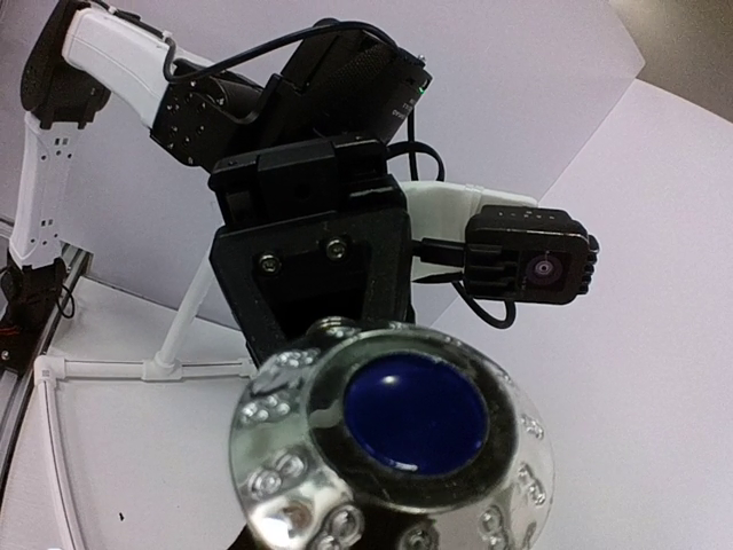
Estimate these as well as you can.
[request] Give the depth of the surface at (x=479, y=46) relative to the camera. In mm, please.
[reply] Estimated at 560 mm.
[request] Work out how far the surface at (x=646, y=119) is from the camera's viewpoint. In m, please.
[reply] 0.598 m or so.
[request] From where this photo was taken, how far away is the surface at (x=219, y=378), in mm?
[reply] The depth is 656 mm.
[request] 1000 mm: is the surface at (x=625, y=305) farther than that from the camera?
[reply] No
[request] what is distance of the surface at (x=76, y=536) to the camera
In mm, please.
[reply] 312 mm or so.
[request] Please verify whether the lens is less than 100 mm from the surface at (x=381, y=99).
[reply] No
